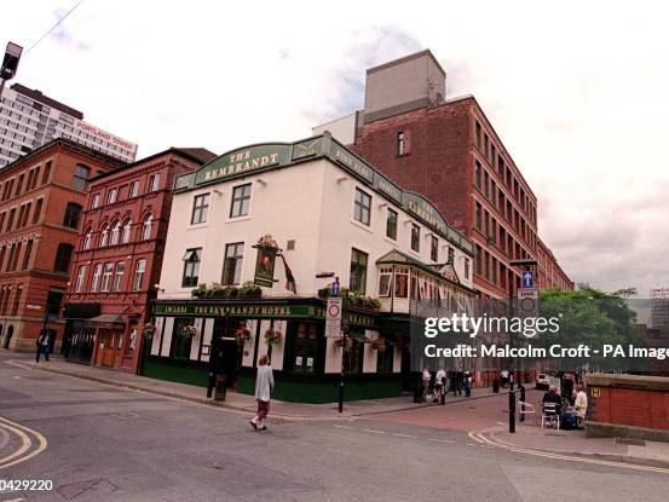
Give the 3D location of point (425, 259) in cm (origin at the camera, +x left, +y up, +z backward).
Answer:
(-606, -56, -2871)

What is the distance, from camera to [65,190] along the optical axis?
40221 millimetres

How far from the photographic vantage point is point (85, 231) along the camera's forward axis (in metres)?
33.7

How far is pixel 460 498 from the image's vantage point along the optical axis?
21.3 feet

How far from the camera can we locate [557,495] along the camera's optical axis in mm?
6937

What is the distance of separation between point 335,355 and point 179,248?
11.8 metres

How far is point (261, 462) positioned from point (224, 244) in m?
16.4

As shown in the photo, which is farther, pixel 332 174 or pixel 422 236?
pixel 422 236

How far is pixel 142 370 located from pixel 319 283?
505 inches

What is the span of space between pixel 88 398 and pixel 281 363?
23.8 feet

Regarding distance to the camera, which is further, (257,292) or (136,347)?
(136,347)

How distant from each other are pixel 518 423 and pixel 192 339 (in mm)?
16010

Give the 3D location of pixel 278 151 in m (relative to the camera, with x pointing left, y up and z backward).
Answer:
(2.86, 5.12, -22.36)

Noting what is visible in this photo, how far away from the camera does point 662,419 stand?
476 inches

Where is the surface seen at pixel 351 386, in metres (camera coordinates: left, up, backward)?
(-0.82, -6.50, -20.75)

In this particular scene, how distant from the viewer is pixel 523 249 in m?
52.5

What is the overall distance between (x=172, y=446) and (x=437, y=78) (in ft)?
138

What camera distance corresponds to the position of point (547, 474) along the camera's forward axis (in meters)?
8.32

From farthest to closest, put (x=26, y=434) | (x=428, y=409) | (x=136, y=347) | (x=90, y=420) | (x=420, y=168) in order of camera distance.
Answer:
(x=420, y=168) → (x=136, y=347) → (x=428, y=409) → (x=90, y=420) → (x=26, y=434)

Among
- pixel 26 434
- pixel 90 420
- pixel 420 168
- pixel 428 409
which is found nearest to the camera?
pixel 26 434

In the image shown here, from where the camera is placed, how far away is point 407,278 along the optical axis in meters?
23.0

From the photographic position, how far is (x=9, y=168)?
47.4m

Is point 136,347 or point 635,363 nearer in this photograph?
point 635,363
